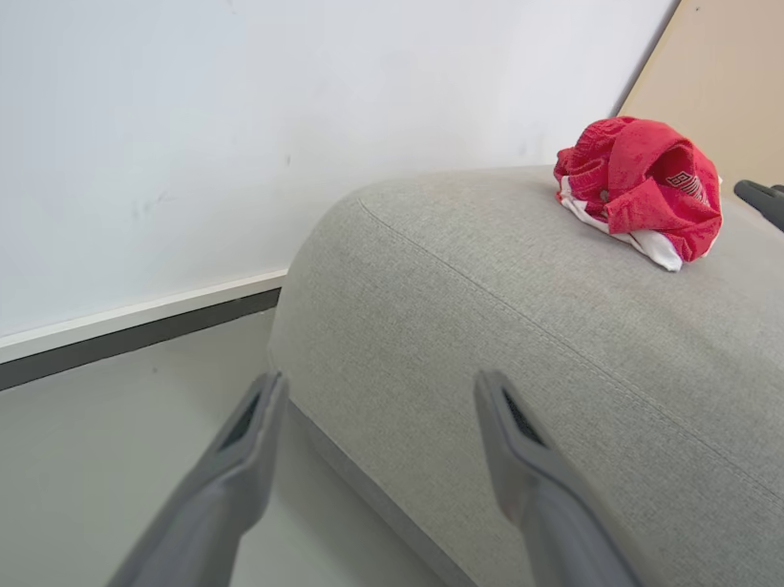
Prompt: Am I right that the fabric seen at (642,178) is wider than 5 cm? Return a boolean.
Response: true

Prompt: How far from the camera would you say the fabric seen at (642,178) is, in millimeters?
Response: 397 mm

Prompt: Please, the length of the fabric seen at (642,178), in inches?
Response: 6.2 in

